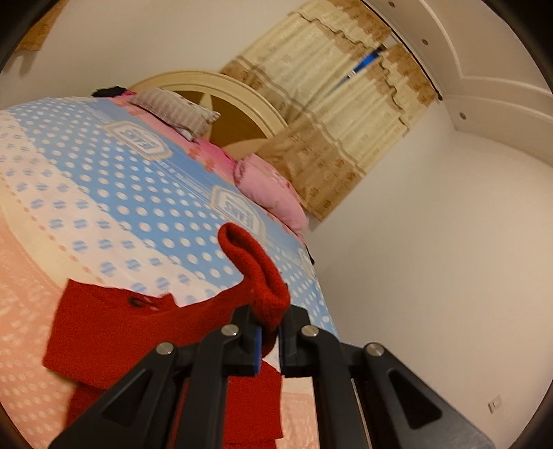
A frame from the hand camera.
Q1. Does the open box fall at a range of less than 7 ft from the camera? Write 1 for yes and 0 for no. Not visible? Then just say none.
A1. none

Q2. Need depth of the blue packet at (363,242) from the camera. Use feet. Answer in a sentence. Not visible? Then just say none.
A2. none

Q3. camera to the cream headboard distance pls
Use feet. Tell me briefly. Not visible? Then just say none.
A3. Maybe 4.1 ft.

Q4. What's the distance from my viewpoint to the white wall at (432,258) in feet? Answer in a sentence. Not visible? Then just say none.
A4. It's 4.1 ft away.

